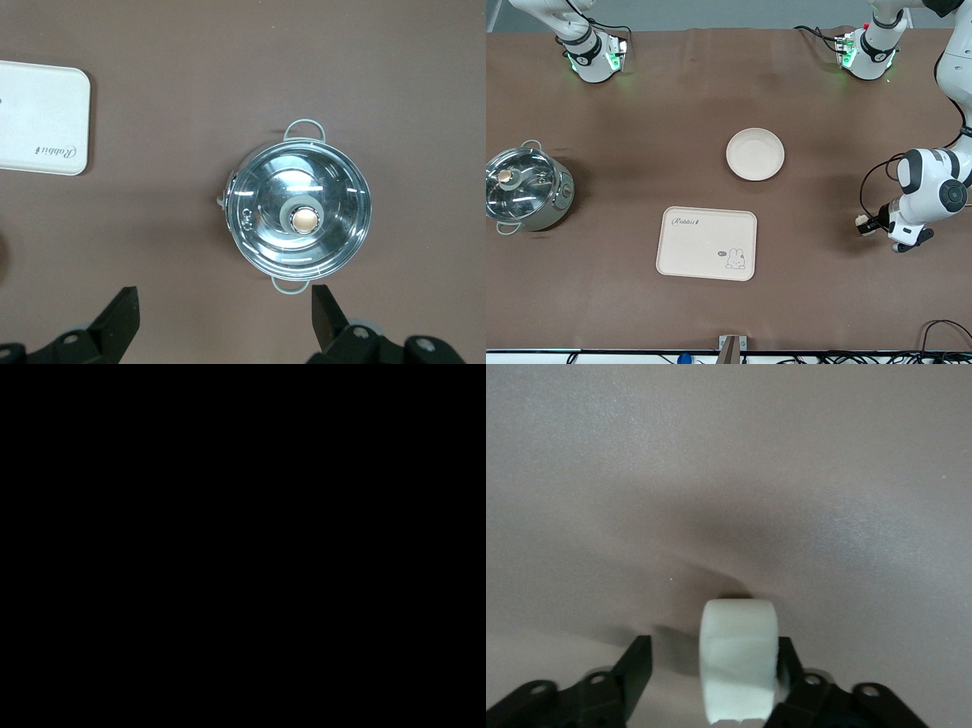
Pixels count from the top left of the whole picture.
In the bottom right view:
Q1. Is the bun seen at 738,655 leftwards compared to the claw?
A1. No.

